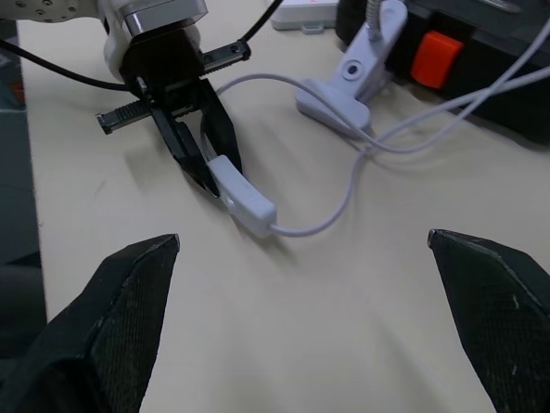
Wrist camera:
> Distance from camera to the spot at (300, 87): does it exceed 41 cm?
no
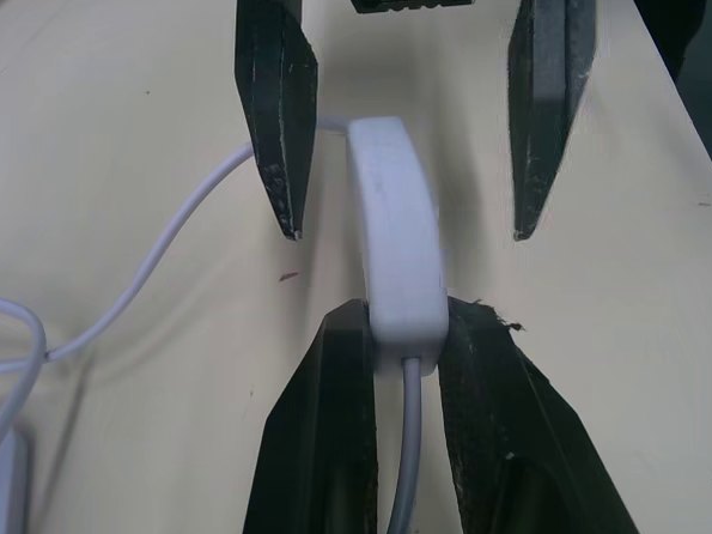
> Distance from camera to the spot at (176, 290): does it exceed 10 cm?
yes
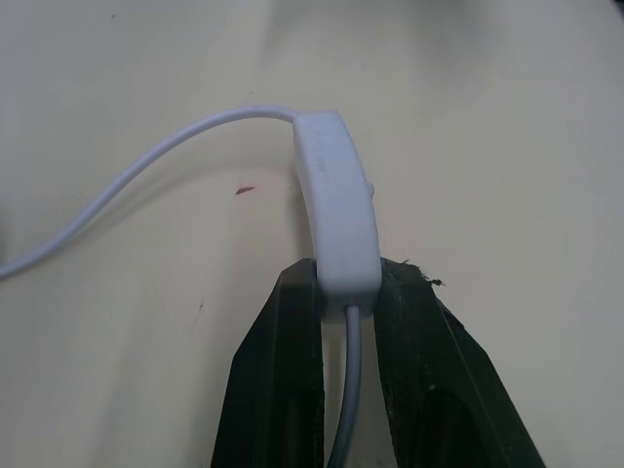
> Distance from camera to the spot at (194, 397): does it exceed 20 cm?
no
